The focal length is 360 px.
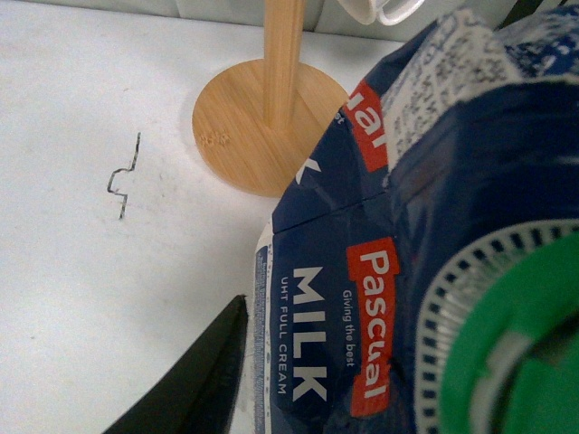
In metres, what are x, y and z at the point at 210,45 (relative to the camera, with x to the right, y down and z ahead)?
(-0.070, -0.158, 0.320)

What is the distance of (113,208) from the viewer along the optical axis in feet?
0.814

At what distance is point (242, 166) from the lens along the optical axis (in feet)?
0.840

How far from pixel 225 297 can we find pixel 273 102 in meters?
0.134

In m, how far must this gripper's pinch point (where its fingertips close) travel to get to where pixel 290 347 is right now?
0.020

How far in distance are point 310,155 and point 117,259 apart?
0.177 metres

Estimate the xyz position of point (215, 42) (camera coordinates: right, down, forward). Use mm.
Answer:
(-66, -162, 322)

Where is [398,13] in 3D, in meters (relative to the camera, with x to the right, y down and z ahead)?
(0.066, -0.127, 0.217)

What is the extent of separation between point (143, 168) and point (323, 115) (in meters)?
0.141

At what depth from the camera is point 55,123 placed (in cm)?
27.3

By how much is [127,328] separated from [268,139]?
15.8 cm

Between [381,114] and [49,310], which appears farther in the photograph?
[49,310]

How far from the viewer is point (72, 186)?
0.252 metres

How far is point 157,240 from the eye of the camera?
0.792 ft

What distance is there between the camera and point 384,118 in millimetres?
70

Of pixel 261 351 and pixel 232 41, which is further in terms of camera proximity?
pixel 232 41

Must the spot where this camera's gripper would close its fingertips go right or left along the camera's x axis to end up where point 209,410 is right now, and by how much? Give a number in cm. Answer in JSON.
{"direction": "left", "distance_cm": 2.5}

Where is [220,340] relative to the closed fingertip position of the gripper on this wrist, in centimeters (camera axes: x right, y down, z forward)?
(-2.4, 0.4, -2.3)

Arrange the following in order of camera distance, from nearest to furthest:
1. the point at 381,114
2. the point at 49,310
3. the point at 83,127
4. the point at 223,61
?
the point at 381,114 → the point at 49,310 → the point at 83,127 → the point at 223,61

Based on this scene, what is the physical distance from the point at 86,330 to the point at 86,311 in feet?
0.038

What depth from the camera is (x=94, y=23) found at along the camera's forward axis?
31.9 centimetres

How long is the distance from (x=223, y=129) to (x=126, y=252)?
4.36 inches

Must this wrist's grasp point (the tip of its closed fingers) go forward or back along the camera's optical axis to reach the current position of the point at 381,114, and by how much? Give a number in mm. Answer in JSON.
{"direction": "back", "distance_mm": 26}

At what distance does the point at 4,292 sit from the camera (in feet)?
0.720

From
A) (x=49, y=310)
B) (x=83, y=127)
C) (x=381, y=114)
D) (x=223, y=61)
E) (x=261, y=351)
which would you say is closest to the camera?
(x=381, y=114)

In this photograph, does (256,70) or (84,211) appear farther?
(256,70)

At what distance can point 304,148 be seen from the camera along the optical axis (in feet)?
0.874
